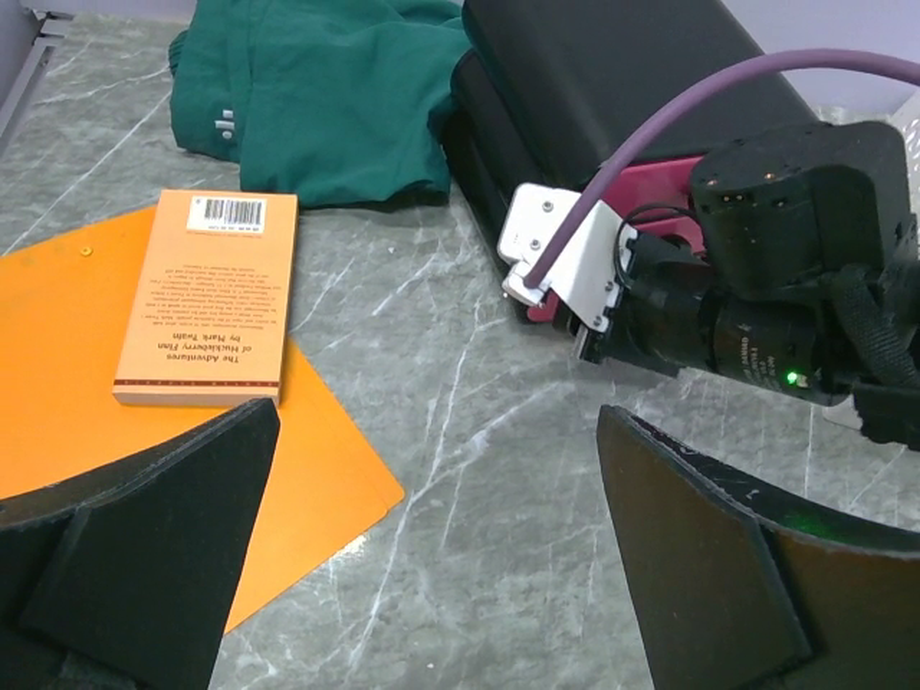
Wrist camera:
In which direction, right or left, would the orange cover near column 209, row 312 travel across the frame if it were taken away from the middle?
left
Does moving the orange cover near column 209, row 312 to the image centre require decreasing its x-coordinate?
no
